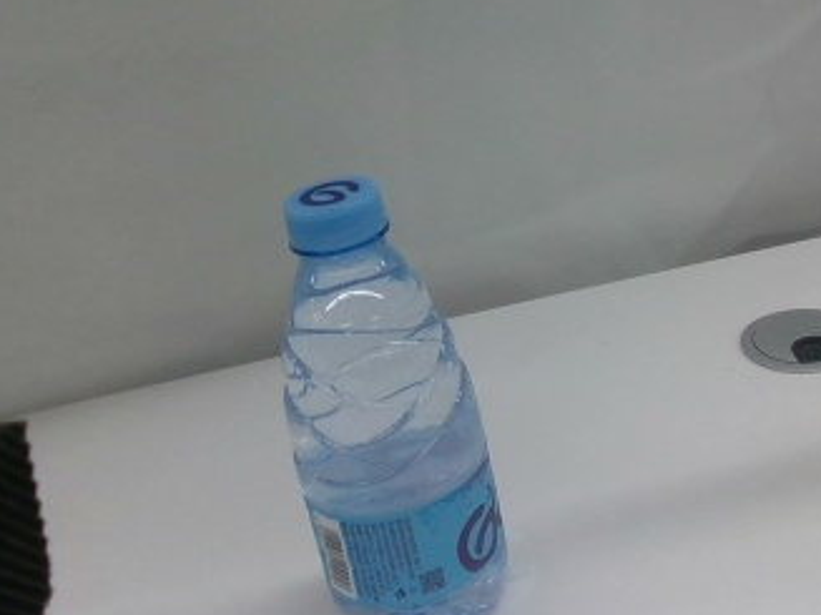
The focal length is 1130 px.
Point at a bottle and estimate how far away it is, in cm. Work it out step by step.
Position in the image: (382, 412)
Edge pixels: (292, 432), (473, 390)
Size in the image = √((473 - 292)² + (432 - 390)²) = 186 px
True size ≈ 6.3 cm
Depth = focal length · true size / size in the image = 1130 · 6.3 / 186 = 38.3 cm
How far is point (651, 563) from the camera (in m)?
0.428
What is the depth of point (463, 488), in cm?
38.7
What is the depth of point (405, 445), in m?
0.375
